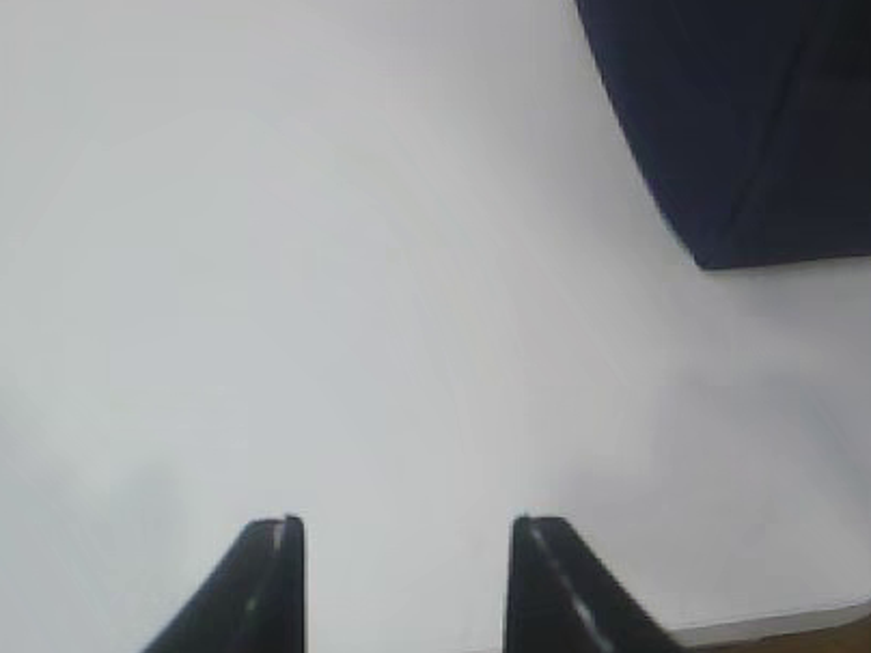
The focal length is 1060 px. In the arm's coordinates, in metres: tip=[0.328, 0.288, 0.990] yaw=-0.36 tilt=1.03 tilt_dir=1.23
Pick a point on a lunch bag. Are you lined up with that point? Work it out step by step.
Lunch bag: at (818, 50)
Spot straight below the gripper: below the image
Error right in the image ≈ 0.124 m
Error up in the image ≈ 0.219 m
Image right, in the arm's axes = (cos(yaw), sin(yaw)) = (cos(-0.36), sin(-0.36)) = (0.936, -0.352)
Image up, in the arm's axes = (-sin(yaw), cos(yaw)) = (0.352, 0.936)
Move = error right × image right + error up × image up = 0.124 × (0.936, -0.352) + 0.219 × (0.352, 0.936) = (0.193, 0.161) m
Target = tip + move = (0.328, 0.288) + (0.193, 0.161) = (0.521, 0.449) m
Distance to move = √(0.193² + 0.161²) = 0.251 m
Lined up (within 0.02 m)? 0.251 ≥ 0.02, so no
